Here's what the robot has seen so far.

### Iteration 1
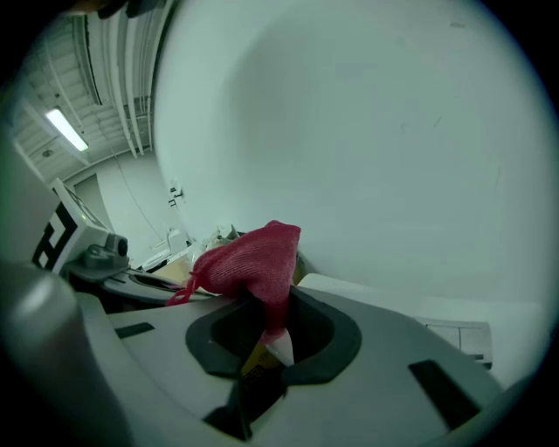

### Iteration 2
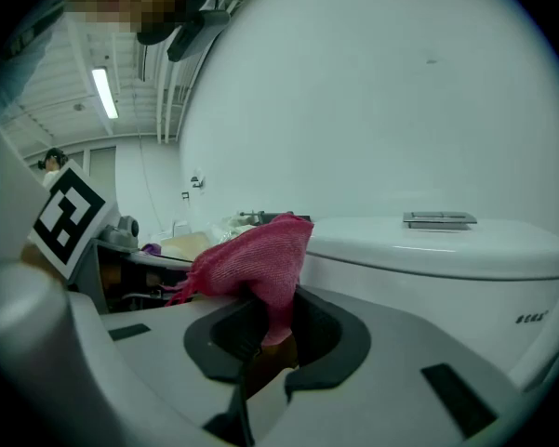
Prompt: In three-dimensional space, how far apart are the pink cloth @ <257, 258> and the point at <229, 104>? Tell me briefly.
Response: Straight line: 1046 mm.

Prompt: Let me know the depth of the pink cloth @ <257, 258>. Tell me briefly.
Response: Estimated at 85 mm.

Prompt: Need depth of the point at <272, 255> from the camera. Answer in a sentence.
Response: It's 87 mm away.

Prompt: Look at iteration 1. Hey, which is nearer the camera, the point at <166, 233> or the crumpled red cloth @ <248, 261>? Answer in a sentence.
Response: I'd say the crumpled red cloth @ <248, 261>.

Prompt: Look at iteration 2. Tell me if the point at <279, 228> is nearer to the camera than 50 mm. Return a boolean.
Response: False

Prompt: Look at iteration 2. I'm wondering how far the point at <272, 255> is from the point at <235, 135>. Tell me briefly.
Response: Around 836 mm, point to point.

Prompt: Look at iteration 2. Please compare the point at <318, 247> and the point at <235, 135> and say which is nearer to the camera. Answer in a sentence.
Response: It looks like the point at <318, 247> is nearer.

